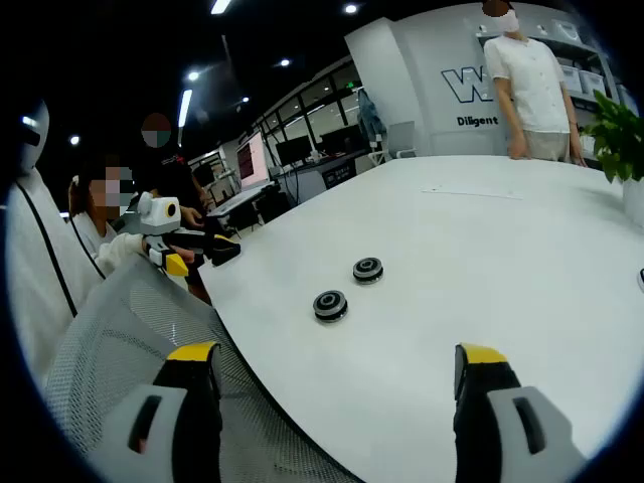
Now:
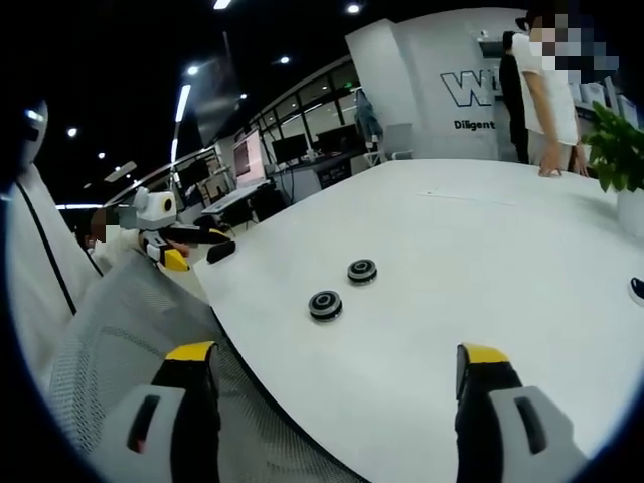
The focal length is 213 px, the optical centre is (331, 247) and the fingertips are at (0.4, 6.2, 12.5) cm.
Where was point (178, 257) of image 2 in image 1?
[179, 262]
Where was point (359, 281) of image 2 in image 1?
[365, 280]
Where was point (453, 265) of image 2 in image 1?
[460, 261]
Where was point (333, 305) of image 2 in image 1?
[338, 305]
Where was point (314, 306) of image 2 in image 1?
[318, 306]
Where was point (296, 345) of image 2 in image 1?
[300, 347]
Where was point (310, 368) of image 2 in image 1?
[314, 371]
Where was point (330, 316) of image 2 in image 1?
[336, 316]
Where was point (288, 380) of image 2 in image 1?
[291, 384]
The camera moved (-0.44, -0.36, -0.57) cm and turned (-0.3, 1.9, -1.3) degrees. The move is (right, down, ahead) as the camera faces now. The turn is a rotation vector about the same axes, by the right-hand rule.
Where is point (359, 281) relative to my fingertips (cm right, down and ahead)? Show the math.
Match in image 1: (365, 280)
Lens distortion: small
With the camera's turn undone = (365, 280) rotated by (0.3, -1.9, 1.3) degrees = (357, 279)
Parallax in x = 357 − 359 = -2 px, too small to triangulate
Depth ≈ 29.8 cm
Right of the camera = (x − centre x) × depth ÷ focal length = (359 − 331) × 29.8 ÷ 213 = 3.9 cm
Down from the camera = (y − centre y) × depth ÷ focal length = (281 − 247) × 29.8 ÷ 213 = 4.8 cm
Offset = (right, down, depth) − fingertips = (3.9, 4.8, 29.8) − (0.4, 6.2, 12.5) = (3.5, -1.4, 17.3) cm
Between the fingers? no
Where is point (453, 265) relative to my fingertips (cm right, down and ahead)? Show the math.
Match in image 1: (460, 261)
Lens distortion: too large to triangulate
Depth ≈ 27.6 cm
Right of the camera ≈ 17.8 cm
Down from the camera ≈ 2.6 cm
Offset = (right, down, depth) − fingertips = (17.8, 2.6, 27.6) − (0.4, 6.2, 12.5) = (17.4, -3.6, 15.1) cm
Between the fingers? no
